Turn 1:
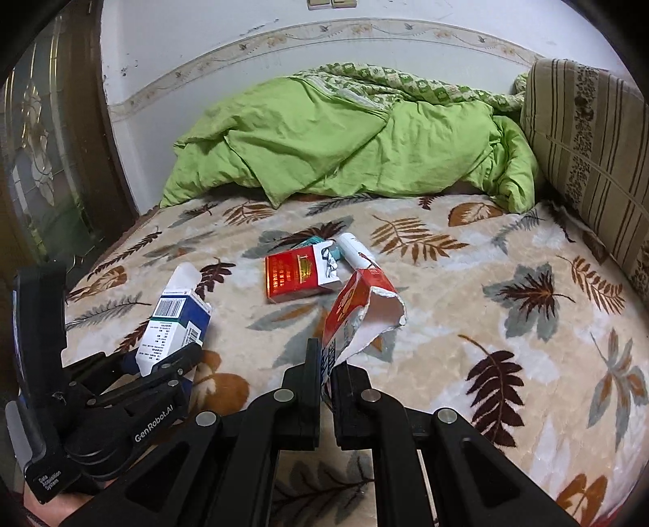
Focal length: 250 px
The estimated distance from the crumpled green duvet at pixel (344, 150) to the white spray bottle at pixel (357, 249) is 312 millimeters.
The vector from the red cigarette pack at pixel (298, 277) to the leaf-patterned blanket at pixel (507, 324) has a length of 244 millimeters.
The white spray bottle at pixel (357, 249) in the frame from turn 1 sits 312 millimeters from the camera.
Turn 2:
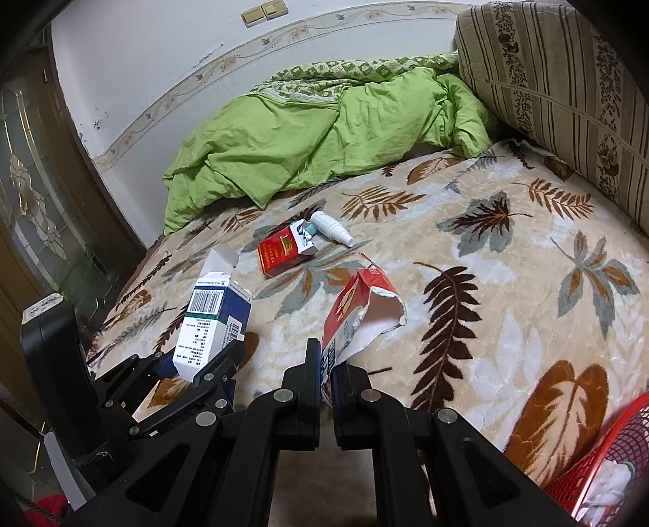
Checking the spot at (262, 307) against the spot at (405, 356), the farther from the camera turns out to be the spot at (262, 307).
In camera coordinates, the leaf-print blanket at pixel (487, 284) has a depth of 216 millimeters.
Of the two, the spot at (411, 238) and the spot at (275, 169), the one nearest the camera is the spot at (411, 238).
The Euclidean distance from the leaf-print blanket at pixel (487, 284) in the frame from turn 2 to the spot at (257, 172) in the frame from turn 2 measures 569 millimeters.
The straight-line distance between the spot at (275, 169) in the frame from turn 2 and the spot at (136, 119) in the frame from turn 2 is 865 millimeters.
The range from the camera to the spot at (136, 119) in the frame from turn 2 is 721 millimeters.
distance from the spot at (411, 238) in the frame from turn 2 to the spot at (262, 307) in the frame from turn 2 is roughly 223 millimeters
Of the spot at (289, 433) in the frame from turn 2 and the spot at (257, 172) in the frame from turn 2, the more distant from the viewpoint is the spot at (257, 172) in the frame from turn 2.
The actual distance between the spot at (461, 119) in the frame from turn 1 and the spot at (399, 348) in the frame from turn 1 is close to 569 millimeters.
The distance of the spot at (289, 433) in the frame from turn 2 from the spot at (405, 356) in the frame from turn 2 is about 159 millimeters.
